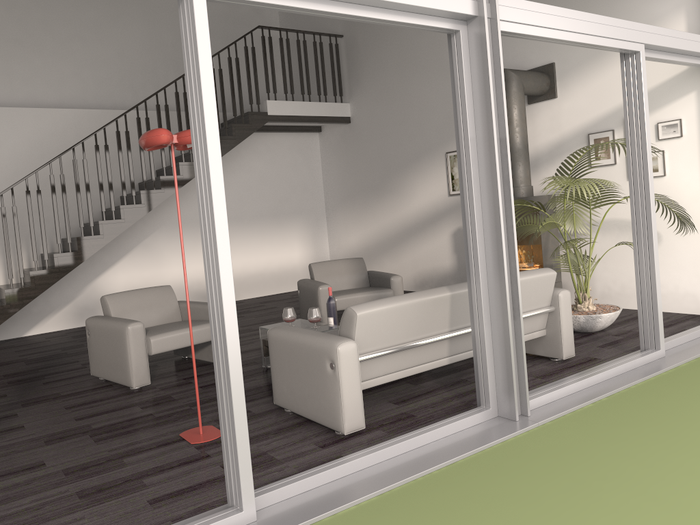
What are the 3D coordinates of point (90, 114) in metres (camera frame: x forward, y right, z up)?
(8.47, -3.63, 1.74)

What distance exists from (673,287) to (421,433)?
389cm

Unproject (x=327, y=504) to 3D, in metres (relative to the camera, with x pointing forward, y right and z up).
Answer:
(2.54, -0.09, -1.12)

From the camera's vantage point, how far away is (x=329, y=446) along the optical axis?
3.23m

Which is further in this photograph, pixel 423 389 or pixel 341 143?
pixel 341 143

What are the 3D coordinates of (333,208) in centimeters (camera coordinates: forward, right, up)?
(1047, -29, 53)

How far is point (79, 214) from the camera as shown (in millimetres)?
7450

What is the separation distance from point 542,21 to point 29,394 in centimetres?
471

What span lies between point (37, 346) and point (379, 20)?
6044 mm

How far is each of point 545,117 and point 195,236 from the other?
17.6ft

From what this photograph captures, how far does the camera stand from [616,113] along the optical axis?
241 inches

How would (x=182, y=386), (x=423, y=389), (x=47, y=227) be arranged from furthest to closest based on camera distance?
(x=47, y=227), (x=182, y=386), (x=423, y=389)

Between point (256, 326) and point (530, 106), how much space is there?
4.08 meters

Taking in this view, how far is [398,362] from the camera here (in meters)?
3.66

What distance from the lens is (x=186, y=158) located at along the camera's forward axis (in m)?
8.66

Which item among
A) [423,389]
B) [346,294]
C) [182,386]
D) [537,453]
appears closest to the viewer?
[537,453]

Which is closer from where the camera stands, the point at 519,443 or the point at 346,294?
the point at 519,443

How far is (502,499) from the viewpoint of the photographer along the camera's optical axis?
2.50 metres

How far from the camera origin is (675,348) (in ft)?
14.7

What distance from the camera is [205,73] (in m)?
2.37

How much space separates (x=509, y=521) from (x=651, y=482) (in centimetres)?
68

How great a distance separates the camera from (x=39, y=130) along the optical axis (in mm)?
8105

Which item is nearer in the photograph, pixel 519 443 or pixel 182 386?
pixel 519 443
